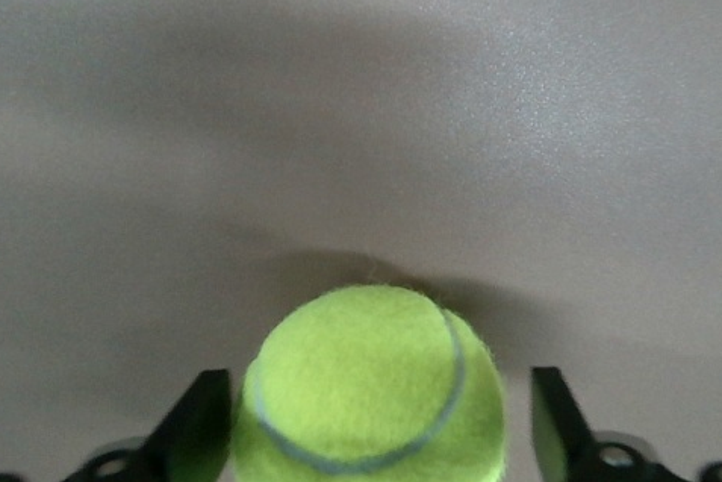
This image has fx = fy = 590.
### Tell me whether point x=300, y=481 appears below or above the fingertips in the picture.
below

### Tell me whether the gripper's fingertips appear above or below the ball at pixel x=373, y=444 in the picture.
above

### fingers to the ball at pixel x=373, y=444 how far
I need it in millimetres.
46

